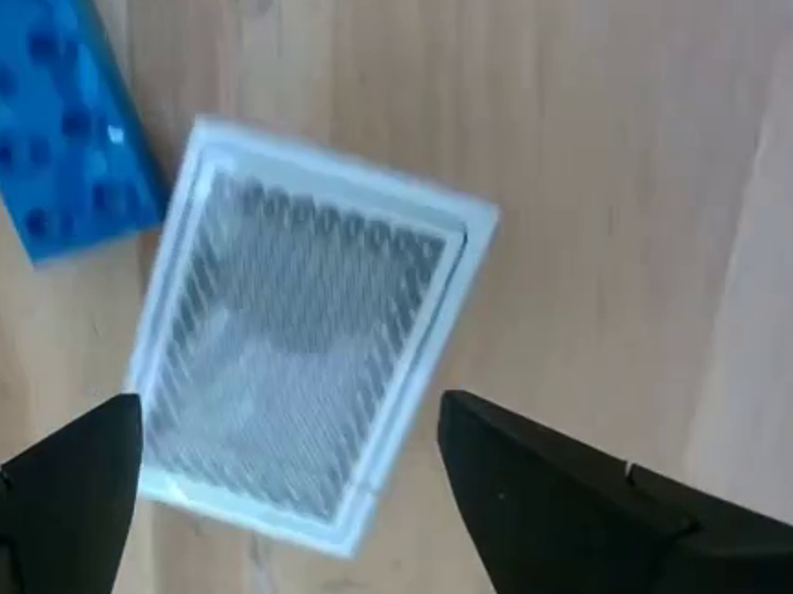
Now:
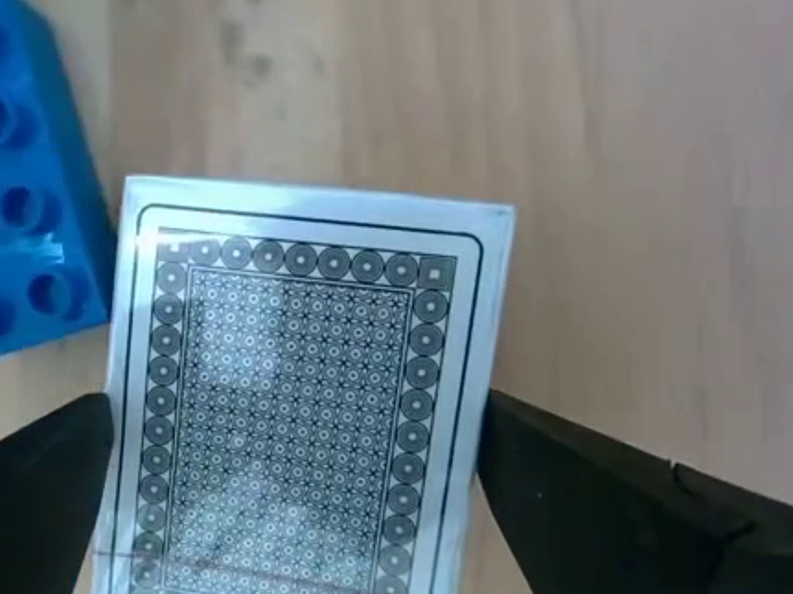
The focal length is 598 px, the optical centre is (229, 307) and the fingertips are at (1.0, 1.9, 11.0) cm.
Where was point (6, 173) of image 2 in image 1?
[60, 98]
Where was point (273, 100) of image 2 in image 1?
[274, 31]
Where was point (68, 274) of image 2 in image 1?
[118, 184]
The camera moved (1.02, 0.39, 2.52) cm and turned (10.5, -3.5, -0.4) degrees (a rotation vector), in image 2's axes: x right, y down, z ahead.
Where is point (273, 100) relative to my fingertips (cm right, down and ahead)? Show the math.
Same point in image 1: (274, 31)
Lens distortion: small
Corrected for the turn = (274, 31) rotated by (-10.5, 3.5, 0.4) degrees = (308, 154)
Disparity in y = 154 - 100 = 54 px
Pixels from centre = 154 - 307 = -153 px
Depth = (focal length * move down - pixels from centre * move ahead) / disparity = (598 * 0.39 - (-153) * 2.52) / 54 = (233.22 - (-385.56)) / 54 = 618.78 / 54 = 11.5 cm
Right of the camera = (x - centre x) * depth / focal length = (273 - 229) * 11.5 / 598 = 0.8 cm
Down from the camera = (y - centre y) * depth / focal length = (100 - 307) * 11.5 / 598 = -4.0 cm
From the fingertips = (right, down, depth) - fingertips = (0.8, -4.0, 11.5) - (1.0, 1.9, 11.0) = (-0.2, -5.9, 0.5) cm
Would closing now pinch that exact spot? no
